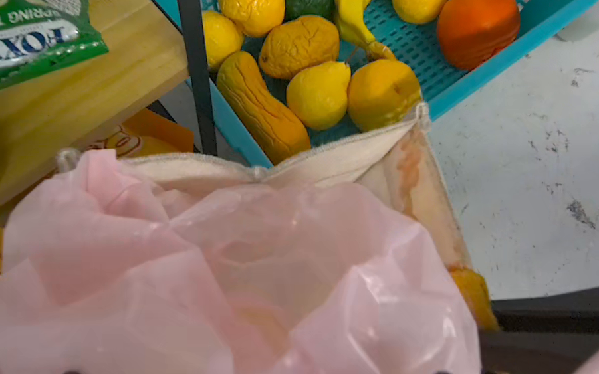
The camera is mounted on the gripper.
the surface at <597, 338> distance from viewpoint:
154 millimetres.
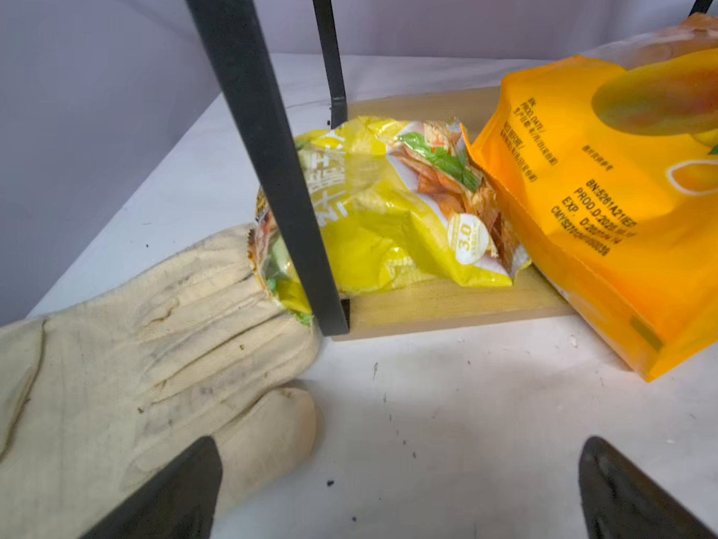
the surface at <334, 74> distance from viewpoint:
286 millimetres.
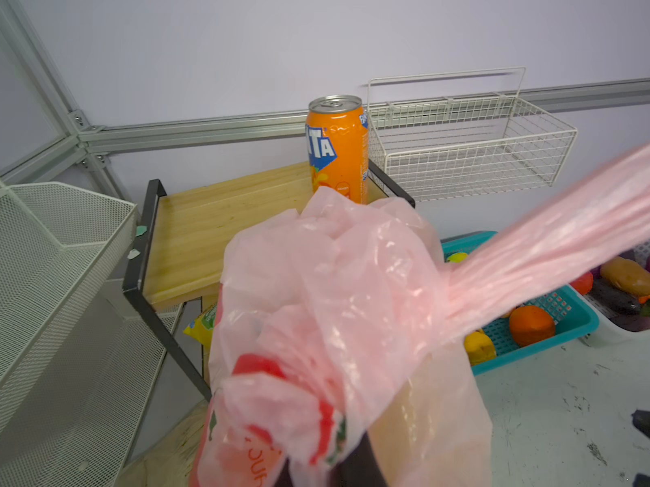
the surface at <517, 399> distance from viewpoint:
485 millimetres.
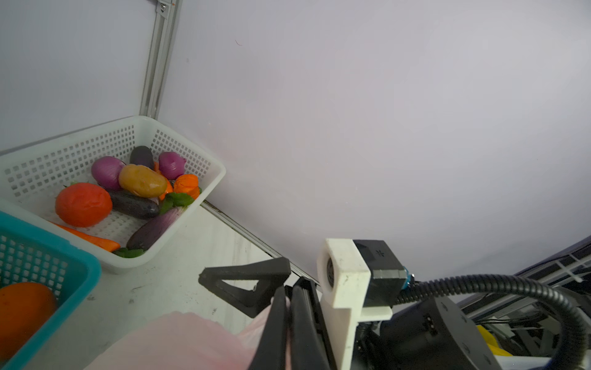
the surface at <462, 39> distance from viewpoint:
359 millimetres.
